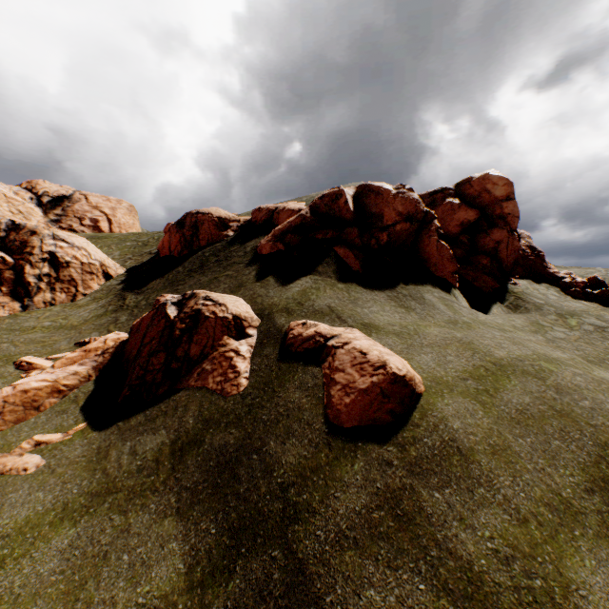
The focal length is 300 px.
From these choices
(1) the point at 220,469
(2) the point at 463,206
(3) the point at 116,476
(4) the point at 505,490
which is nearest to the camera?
(4) the point at 505,490

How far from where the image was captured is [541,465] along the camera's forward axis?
7152mm

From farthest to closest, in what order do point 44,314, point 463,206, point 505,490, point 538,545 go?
point 463,206, point 44,314, point 505,490, point 538,545

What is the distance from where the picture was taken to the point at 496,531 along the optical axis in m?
5.93

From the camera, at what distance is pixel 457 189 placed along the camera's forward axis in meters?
24.3

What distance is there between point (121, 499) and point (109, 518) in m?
0.44

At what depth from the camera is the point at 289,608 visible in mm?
5281

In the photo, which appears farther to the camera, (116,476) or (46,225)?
(46,225)

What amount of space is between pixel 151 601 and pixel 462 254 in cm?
2420

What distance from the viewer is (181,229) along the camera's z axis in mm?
23750

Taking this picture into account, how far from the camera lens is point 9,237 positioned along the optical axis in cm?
1934

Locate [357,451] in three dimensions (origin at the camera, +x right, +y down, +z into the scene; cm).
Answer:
(125, 349, 723)

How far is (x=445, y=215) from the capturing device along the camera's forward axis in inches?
915

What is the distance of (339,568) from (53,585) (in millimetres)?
5829

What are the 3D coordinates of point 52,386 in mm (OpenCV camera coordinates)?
(-9267, 3030, 11211)

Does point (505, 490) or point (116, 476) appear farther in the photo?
point (116, 476)

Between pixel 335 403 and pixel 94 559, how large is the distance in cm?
627

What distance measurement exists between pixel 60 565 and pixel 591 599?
1022cm

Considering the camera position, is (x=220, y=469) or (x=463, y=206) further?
(x=463, y=206)

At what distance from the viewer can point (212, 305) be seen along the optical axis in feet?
39.5

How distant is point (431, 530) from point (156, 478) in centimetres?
668

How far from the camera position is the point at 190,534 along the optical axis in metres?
6.75

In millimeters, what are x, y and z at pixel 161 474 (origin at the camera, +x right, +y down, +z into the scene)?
(-3788, 4493, 8055)
